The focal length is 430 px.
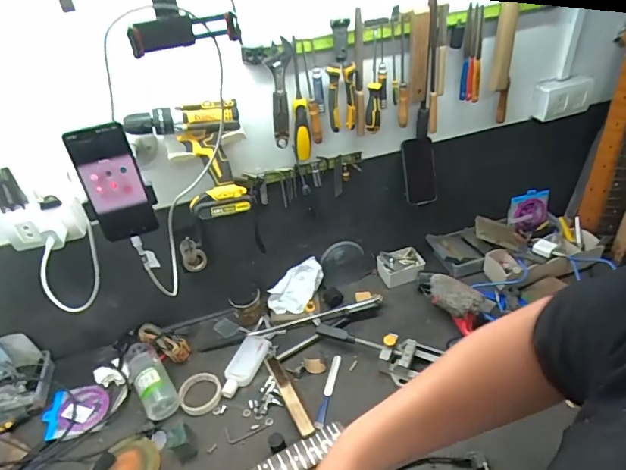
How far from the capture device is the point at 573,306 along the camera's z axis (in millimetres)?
370

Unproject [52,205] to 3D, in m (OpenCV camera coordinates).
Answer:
(-0.470, -0.054, 0.781)

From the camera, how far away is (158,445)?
32.86 inches

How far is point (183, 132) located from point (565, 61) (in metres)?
0.805

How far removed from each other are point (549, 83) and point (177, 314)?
38.60 inches

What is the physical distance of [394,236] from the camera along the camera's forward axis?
1.088m

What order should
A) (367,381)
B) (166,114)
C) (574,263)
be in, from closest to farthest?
(166,114) → (367,381) → (574,263)

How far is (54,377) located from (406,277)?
85.4 cm

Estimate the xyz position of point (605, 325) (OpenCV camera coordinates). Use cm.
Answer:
(21.6, 6.7, 31.9)

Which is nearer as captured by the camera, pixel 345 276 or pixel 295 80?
pixel 295 80

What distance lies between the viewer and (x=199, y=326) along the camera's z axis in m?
1.052

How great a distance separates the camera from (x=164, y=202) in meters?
0.844

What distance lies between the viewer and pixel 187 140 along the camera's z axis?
0.752 metres

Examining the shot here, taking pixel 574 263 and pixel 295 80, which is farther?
pixel 574 263

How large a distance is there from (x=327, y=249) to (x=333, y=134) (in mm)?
309

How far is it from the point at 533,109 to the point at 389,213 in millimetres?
394

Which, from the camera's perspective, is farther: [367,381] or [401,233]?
[401,233]

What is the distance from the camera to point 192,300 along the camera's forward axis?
101.1 cm

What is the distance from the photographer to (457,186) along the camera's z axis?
3.494ft

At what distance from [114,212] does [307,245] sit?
510mm

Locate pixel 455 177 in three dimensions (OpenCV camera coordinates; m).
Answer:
(0.347, -0.141, 1.051)

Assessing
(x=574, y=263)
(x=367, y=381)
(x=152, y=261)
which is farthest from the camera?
(x=574, y=263)

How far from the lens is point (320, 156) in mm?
904
